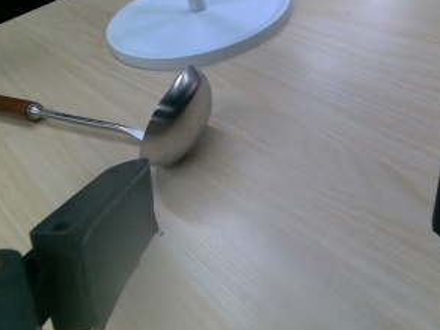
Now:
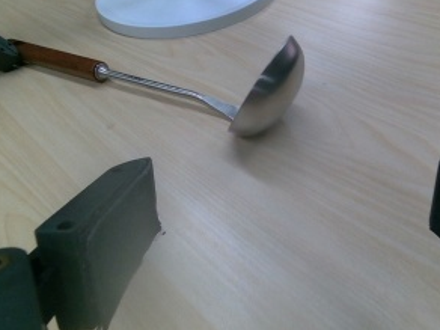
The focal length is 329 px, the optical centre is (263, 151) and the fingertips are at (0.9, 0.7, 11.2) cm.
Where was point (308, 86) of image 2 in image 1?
[325, 124]
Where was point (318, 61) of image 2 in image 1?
[336, 92]
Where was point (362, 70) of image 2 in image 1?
[385, 102]
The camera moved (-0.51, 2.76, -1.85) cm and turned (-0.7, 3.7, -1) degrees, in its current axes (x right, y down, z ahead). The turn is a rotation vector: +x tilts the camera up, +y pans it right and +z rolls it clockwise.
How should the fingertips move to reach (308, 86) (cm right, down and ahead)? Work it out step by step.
In image 1: (325, 124)
Lens distortion: small
Without the rotation = (325, 124) rotated by (0.7, -3.7, 1) degrees = (304, 121)
Shift in y = 121 − 86 = 35 px
Pixels from centre = 121 − 151 = -30 px
Depth = (focal length × move down − pixels from centre × move ahead) ÷ shift = (329 × 2.76 − (-30) × (-1.85)) ÷ 35 = (908.04 − 55.5) ÷ 35 = 852.54 ÷ 35 = 24.4 cm
Right of the camera = (x − centre x) × depth ÷ focal length = (308 − 263) × 24.4 ÷ 329 = 3.3 cm
Down from the camera = (y − centre y) × depth ÷ focal length = (86 − 151) × 24.4 ÷ 329 = -4.8 cm
Offset = (right, down, depth) − fingertips = (3.3, -4.8, 24.4) − (0.9, 0.7, 11.2) = (2.4, -5.5, 13.2) cm
Would the fingertips close on that exact spot? no
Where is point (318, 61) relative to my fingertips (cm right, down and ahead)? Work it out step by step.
In image 1: (336, 92)
Lens distortion: small
Without the rotation = (336, 92) rotated by (0.7, -3.7, 1) degrees = (315, 90)
Shift in y = 90 − 61 = 29 px
Pixels from centre = 90 − 151 = -61 px
Depth = (focal length × move down − pixels from centre × move ahead) ÷ shift = (329 × 2.76 − (-61) × (-1.85)) ÷ 29 = (908.04 − 112.85) ÷ 29 = 795.19 ÷ 29 = 27.4 cm
Right of the camera = (x − centre x) × depth ÷ focal length = (318 − 263) × 27.4 ÷ 329 = 4.6 cm
Down from the camera = (y − centre y) × depth ÷ focal length = (61 − 151) × 27.4 ÷ 329 = -7.5 cm
Offset = (right, down, depth) − fingertips = (4.6, -7.5, 27.4) − (0.9, 0.7, 11.2) = (3.7, -8.2, 16.2) cm
Would the fingertips close on that exact spot? no
